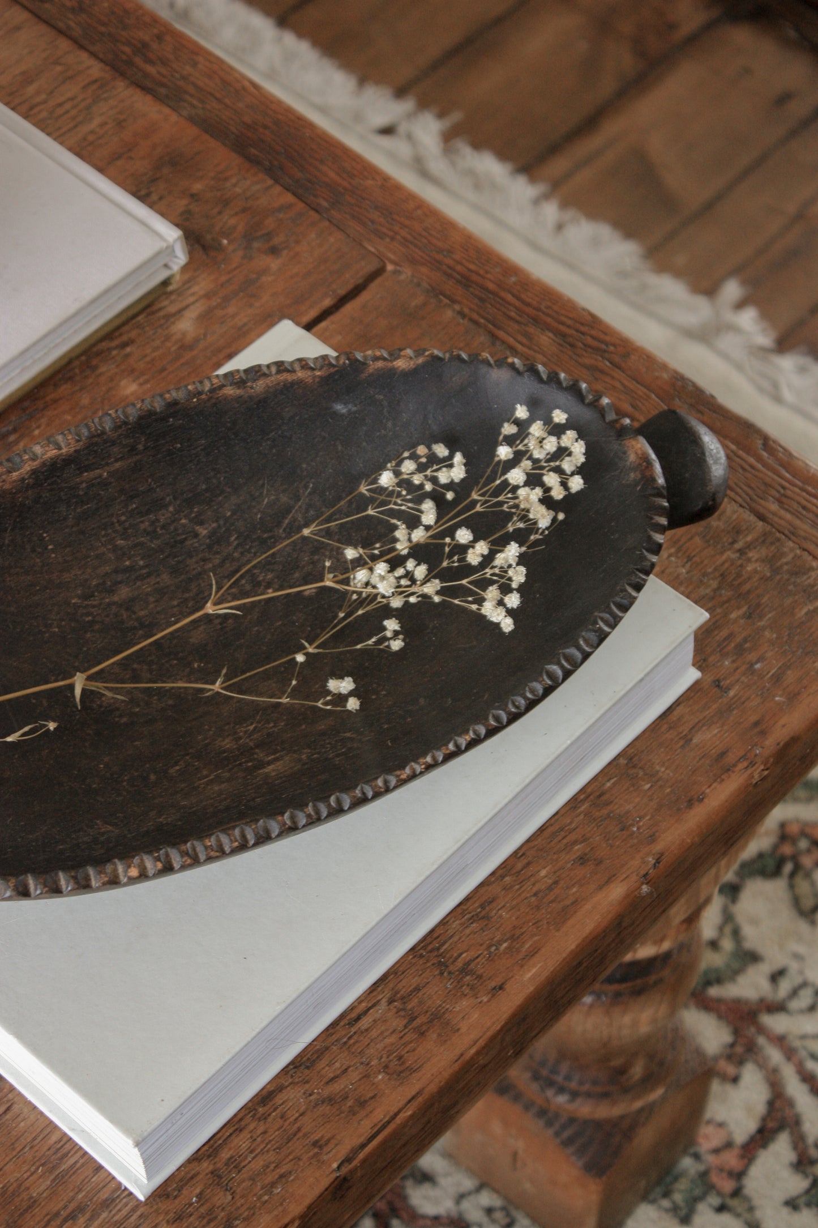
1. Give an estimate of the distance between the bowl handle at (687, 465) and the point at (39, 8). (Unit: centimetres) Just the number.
44.9
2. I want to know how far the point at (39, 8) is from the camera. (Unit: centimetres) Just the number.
98.0
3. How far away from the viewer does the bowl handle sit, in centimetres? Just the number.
74.8
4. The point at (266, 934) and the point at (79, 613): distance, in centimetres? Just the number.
14.1
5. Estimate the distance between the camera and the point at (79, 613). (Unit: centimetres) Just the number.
74.1
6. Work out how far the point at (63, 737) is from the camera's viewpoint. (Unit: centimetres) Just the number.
71.3
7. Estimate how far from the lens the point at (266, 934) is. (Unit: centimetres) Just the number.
71.5
